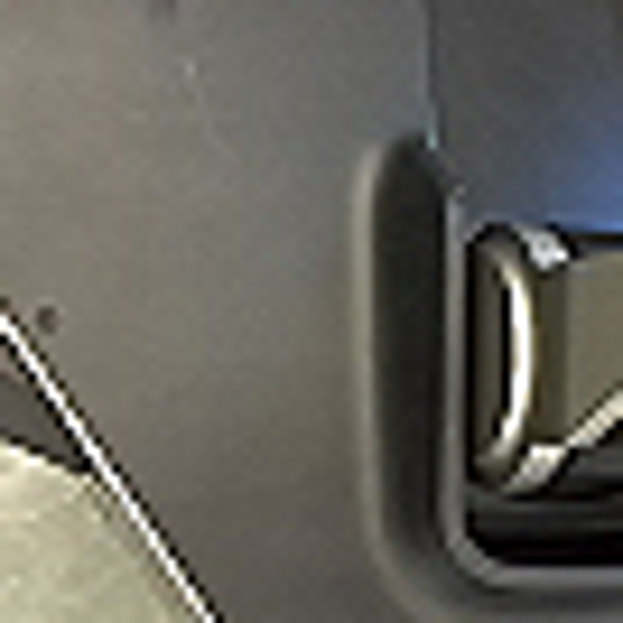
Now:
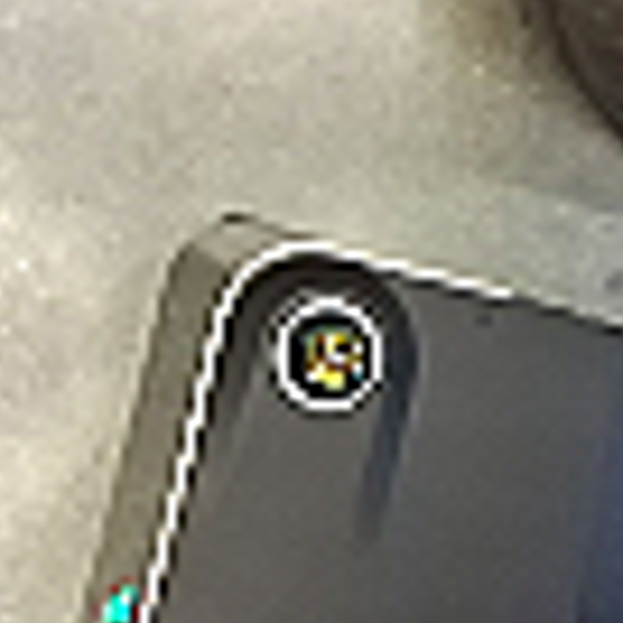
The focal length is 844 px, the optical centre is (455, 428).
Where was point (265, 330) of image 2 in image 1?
out of view
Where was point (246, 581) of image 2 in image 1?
[32, 61]
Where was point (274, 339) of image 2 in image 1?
out of view
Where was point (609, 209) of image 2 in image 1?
out of view
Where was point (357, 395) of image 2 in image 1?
out of view
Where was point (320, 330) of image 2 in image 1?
out of view
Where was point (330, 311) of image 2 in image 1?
out of view
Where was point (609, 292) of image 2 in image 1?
out of view
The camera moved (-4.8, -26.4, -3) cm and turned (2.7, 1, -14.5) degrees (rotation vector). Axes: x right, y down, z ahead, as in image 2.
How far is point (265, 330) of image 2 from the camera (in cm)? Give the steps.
In image 1: out of view, so can't triangulate
Estimated depth ≈ 40.4 cm
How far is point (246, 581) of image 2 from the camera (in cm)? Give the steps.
In image 1: (32, 61)
Lens distortion: small
Corrected for the turn = (32, 61) rotated by (-2.7, -1, 14.5) degrees = (122, 10)
Parallax in y = 10 - 581 = -571 px
Pixels from centre = 10 - 428 = -418 px
Depth = (focal length × move down - pixels from centre × move ahead) / parallax = (844 × (-26.4) - (-418) × (-3)) / (-571) = (-22281.6 - 1254) / (-571) = -23535.6 / (-571) = 41.2 cm
